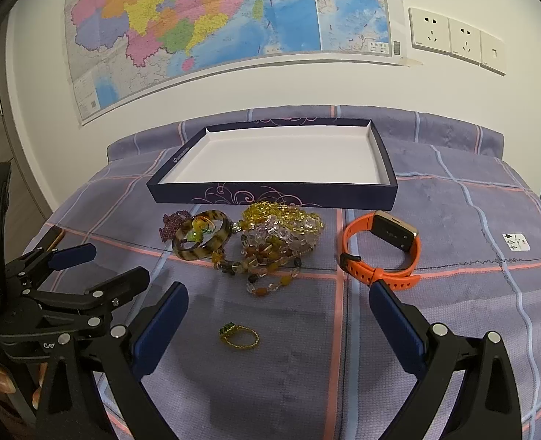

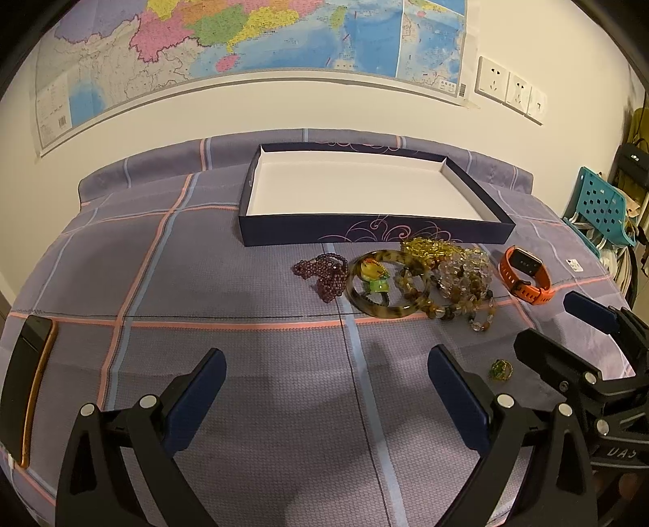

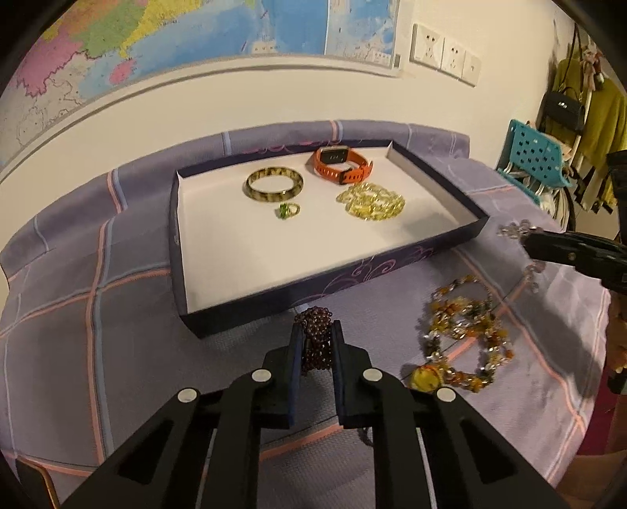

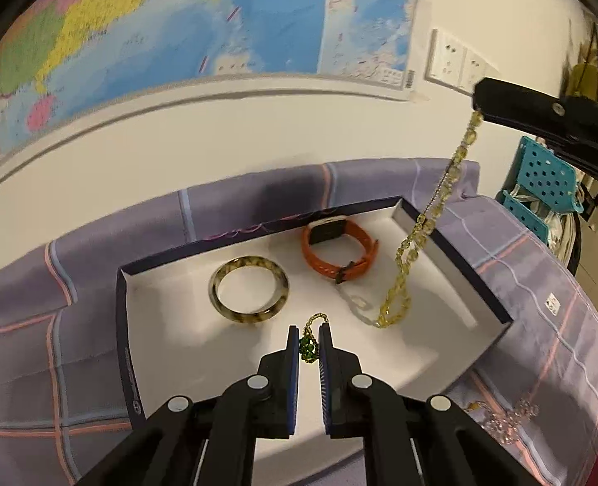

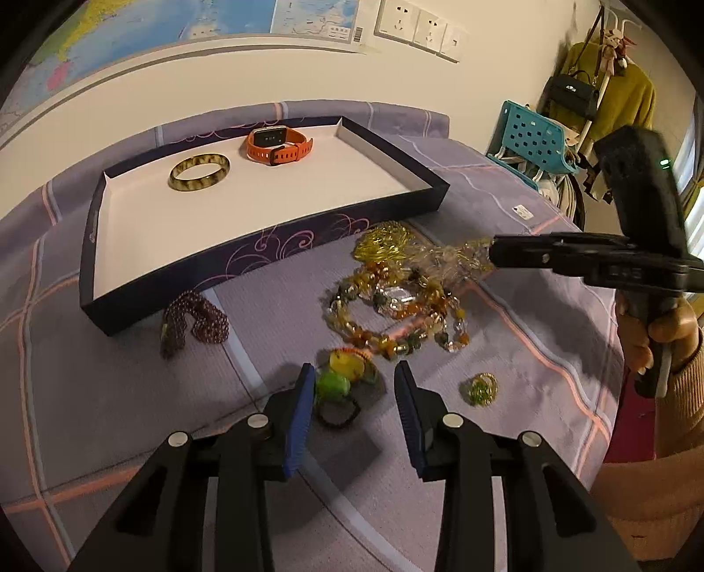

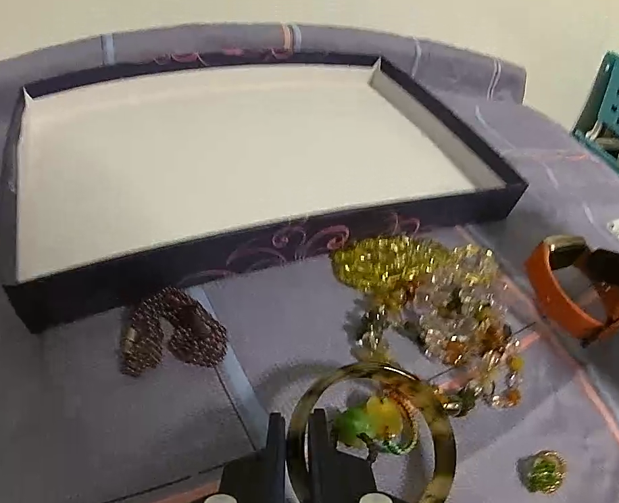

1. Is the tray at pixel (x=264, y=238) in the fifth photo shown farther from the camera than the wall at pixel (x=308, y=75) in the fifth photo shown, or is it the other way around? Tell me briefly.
Farther: the wall
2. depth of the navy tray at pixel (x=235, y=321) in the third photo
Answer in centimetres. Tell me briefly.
It's about 14.1 cm away.
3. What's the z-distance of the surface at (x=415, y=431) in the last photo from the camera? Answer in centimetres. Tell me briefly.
Roughly 13.9 cm.
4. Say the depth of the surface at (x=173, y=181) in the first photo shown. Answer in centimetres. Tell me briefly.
It's 31.4 cm away.
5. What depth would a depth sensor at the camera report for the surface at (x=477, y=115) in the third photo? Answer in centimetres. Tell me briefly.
I'd estimate 44.4 cm.
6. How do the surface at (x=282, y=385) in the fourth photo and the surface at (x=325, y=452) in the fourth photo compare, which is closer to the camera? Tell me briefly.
The surface at (x=282, y=385) in the fourth photo is nearer.
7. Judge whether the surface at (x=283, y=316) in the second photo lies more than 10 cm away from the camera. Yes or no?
yes
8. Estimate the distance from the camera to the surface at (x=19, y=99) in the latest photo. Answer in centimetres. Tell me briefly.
That's 21.1 cm.
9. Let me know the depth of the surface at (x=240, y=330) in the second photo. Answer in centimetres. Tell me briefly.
Roughly 15.2 cm from the viewpoint.
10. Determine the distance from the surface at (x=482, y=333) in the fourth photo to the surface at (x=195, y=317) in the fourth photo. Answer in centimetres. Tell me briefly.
25.9 cm
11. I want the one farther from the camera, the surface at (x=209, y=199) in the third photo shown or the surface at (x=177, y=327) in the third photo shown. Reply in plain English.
The surface at (x=209, y=199) in the third photo shown, I'd say.
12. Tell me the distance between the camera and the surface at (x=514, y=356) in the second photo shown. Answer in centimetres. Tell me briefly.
14.3 cm from the camera.
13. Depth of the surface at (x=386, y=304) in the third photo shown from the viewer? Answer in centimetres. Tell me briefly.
16.8 cm, roughly.
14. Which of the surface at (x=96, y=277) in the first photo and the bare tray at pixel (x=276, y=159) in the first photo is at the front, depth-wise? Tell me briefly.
The surface at (x=96, y=277) in the first photo is closer.
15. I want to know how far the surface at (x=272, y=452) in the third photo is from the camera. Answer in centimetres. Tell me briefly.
It's roughly 10.0 cm from the lens.
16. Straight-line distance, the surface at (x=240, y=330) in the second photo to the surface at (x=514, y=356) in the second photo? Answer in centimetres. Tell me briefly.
My estimate is 20.1 cm.
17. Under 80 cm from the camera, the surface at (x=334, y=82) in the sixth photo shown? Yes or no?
yes
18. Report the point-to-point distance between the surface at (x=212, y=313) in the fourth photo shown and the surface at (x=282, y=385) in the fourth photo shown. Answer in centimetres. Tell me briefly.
Close to 12.6 cm.
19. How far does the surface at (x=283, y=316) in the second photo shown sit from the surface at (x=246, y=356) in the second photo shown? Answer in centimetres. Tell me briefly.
About 3.7 cm, straight-line.
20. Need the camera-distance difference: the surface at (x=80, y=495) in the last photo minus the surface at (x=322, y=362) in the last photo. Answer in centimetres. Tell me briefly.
Just about -5.9 cm.
